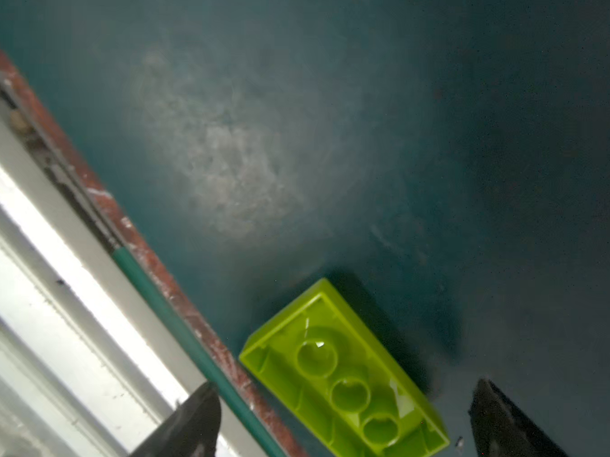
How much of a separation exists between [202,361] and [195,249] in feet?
0.13

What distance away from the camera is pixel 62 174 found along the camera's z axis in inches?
4.02

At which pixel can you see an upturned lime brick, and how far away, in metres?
(349,396), 0.098 metres

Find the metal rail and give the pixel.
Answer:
(39, 252)

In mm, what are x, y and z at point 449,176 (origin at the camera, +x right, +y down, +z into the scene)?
(43, -14, 85)

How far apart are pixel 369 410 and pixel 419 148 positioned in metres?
0.08

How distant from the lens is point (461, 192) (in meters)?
0.09

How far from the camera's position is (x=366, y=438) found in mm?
99

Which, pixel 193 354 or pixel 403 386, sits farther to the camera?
pixel 193 354

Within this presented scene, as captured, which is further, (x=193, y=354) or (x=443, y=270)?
(x=193, y=354)

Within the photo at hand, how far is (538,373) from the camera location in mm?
98

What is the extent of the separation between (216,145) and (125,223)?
40 millimetres

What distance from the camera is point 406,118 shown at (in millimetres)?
82

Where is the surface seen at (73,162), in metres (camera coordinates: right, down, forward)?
(-0.069, -0.019, 0.102)

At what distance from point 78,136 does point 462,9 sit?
0.11 m

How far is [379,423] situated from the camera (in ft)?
0.33

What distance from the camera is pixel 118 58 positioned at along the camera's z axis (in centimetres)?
9.0

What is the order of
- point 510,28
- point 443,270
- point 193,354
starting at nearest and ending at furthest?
point 510,28 → point 443,270 → point 193,354

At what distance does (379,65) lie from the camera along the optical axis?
0.262ft
